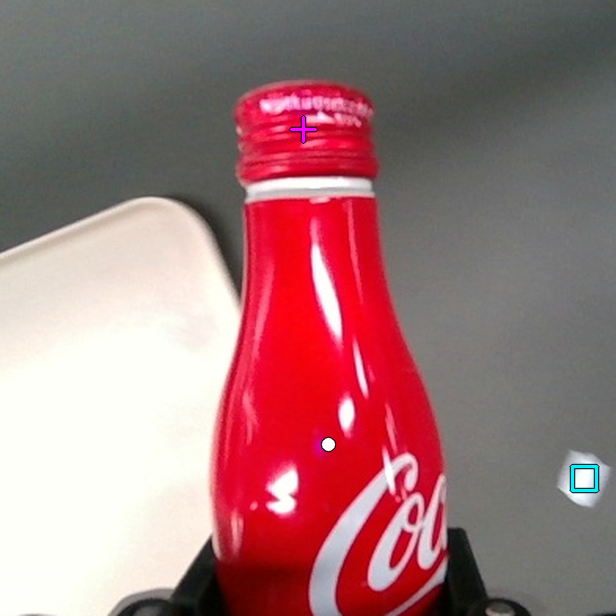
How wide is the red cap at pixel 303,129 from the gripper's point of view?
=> roughly 1.7 centimetres
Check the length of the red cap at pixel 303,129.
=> roughly 2.6 centimetres
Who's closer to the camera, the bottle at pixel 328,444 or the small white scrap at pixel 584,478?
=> the bottle
